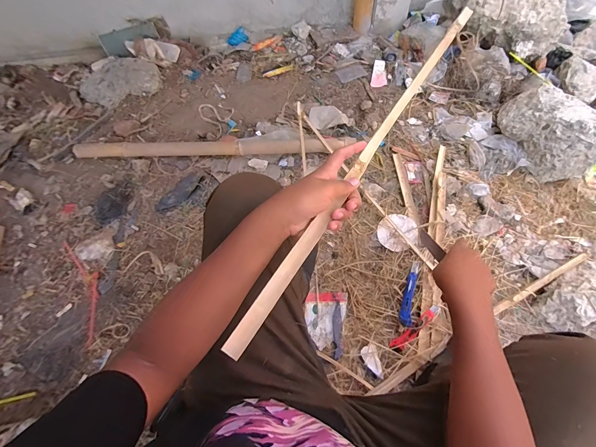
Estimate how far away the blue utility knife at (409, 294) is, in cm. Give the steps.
Opposite edges: (413, 262), (405, 327)
Real size across the view ~ 18.6 cm
Size in the image = sqrt((413 - 405)**2 + (327 - 262)**2) = 65 px
Focal length ~ 300 px
Distance = focal length * real size / size in the image = 300 * 18.6 / 65 = 85.8 cm
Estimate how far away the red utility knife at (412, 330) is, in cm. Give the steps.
Opposite edges: (391, 349), (439, 307)
Real size across the view ~ 17.0 cm
Size in the image = sqrt((439 - 391)**2 + (349 - 307)**2) = 64 px
Distance = focal length * real size / size in the image = 300 * 17.0 / 64 = 79.7 cm
